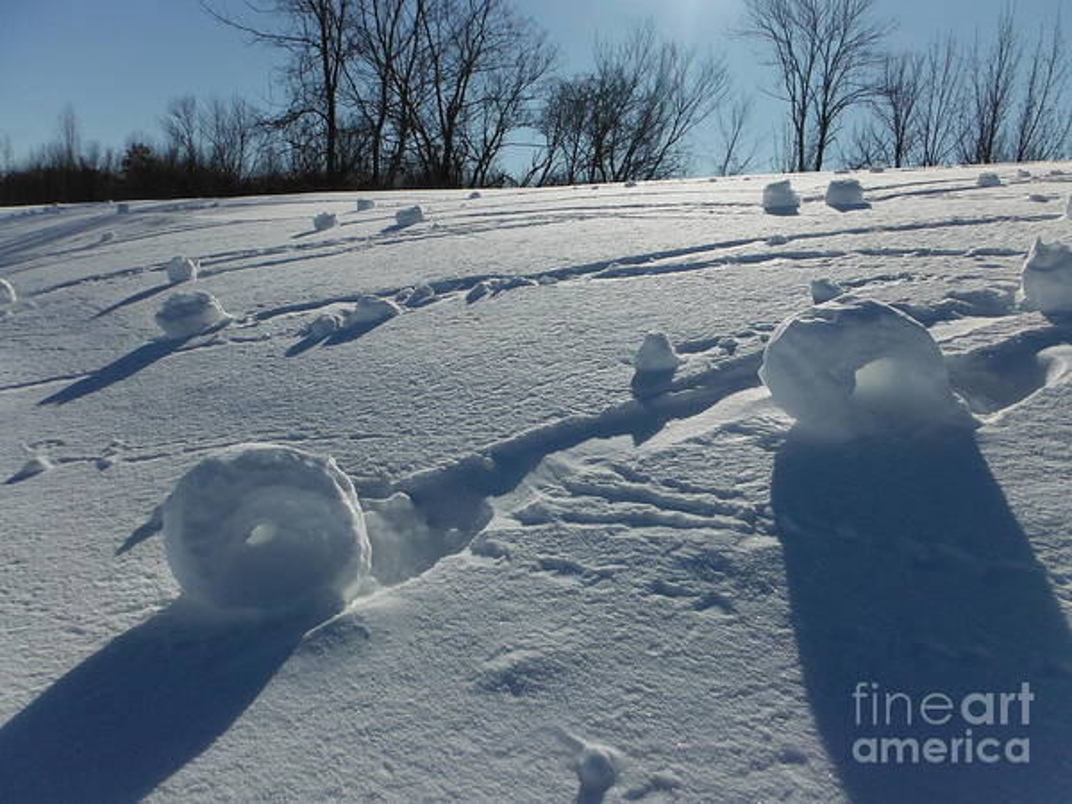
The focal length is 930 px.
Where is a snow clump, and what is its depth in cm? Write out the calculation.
Location: (265, 529)
Edges: (163, 524), (367, 536)
Span in pixels = √((367 − 163)² + (536 − 524)²) = 204 px
True span ≈ 34.0 cm
Distance = focal length × true span / span in pixels = 930 × 34.0 / 204 = 155.0 cm
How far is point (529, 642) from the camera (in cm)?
141.6
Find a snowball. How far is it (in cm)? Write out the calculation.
Location: (858, 368)
Edges: (763, 354), (962, 402)
Span in pixels = √((962 − 763)² + (402 − 354)²) = 205 px
True span ≈ 40.0 cm
Distance = focal length × true span / span in pixels = 930 × 40.0 / 205 = 181.5 cm
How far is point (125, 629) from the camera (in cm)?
152.2
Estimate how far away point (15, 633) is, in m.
1.537
